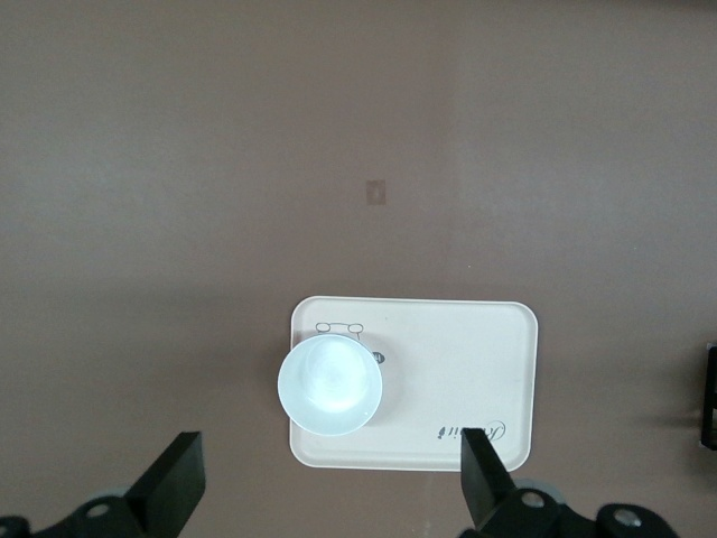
Is the white cup left or right of the robot hand?
left
What forward advance puts the fingertips level with the white cup, in cm? Just the number.
36.1
